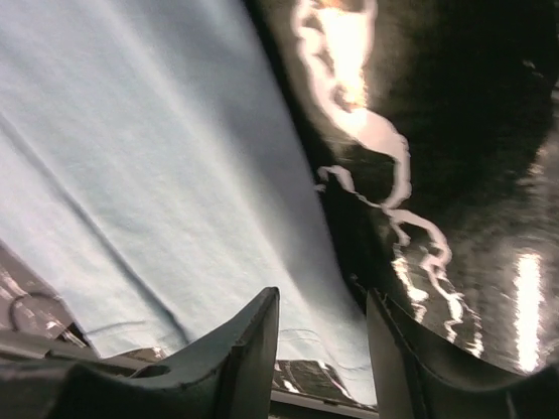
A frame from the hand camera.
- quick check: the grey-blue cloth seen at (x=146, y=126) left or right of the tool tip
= left
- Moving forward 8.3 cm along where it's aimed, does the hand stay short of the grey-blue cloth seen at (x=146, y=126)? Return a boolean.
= false
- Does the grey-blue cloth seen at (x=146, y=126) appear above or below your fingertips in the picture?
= above
